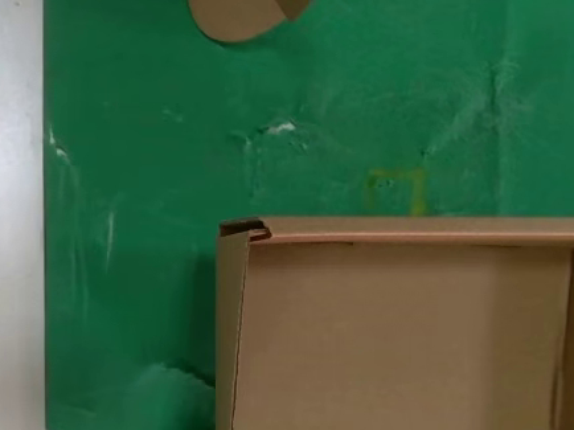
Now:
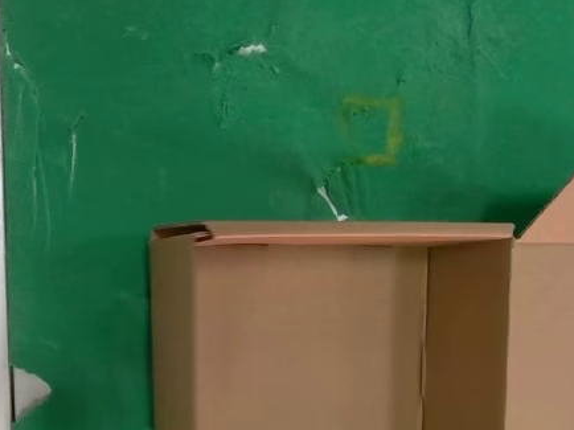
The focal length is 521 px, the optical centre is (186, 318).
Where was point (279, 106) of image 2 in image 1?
[307, 181]
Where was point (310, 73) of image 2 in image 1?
[336, 148]
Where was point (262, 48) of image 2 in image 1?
[291, 126]
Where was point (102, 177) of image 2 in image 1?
[137, 253]
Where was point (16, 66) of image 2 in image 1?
[59, 152]
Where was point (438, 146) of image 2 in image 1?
[460, 213]
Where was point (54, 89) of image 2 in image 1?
[94, 171]
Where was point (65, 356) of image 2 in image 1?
[99, 422]
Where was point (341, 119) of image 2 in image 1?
[366, 191]
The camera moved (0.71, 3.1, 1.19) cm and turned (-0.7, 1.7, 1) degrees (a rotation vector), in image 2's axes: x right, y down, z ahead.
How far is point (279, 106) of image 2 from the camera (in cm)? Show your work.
In image 1: (307, 181)
Lens distortion: small
With the camera's turn undone = (307, 181) rotated by (0.7, -1.7, -1) degrees = (289, 173)
Shift in y = 173 - 106 = 67 px
Pixels from centre = 173 - 318 = -145 px
Depth = (focal length * move down - pixels from centre * move ahead) / shift = (521 * 3.1 - (-145) * 1.19) / 67 = (1615.1 - (-172.55)) / 67 = 1787.65 / 67 = 26.7 cm
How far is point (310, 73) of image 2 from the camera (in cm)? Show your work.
In image 1: (336, 148)
Lens distortion: small
With the camera's turn undone = (336, 148) rotated by (0.7, -1.7, -1) degrees = (317, 140)
Shift in y = 140 - 73 = 67 px
Pixels from centre = 140 - 318 = -178 px
Depth = (focal length * move down - pixels from centre * move ahead) / shift = (521 * 3.1 - (-178) * 1.19) / 67 = (1615.1 - (-211.82)) / 67 = 1826.92 / 67 = 27.3 cm
